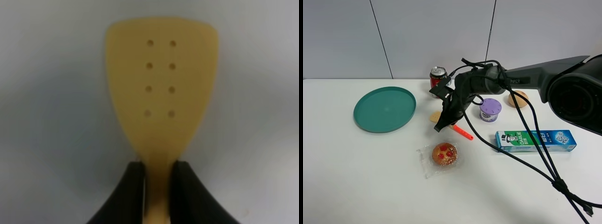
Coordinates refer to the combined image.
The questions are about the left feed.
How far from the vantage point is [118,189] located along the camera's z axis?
93mm

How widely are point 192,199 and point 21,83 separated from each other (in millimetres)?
87

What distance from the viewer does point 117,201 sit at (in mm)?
86

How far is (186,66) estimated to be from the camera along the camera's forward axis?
118mm

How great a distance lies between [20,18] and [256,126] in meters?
0.111

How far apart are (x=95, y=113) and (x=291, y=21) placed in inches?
3.68

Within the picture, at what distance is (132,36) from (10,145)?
7.1 cm

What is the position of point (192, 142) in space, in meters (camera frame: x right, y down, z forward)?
(0.019, 0.013, 0.122)

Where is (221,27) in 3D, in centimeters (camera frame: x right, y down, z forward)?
(3.1, -3.6, 12.0)

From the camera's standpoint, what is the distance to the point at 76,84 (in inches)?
4.83

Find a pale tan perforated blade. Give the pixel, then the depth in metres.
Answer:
(161, 89), 0.116 metres

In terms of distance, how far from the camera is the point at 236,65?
0.397 feet

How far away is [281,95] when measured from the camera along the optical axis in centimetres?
12.3

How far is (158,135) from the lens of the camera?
0.116 meters

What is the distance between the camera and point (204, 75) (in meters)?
0.119
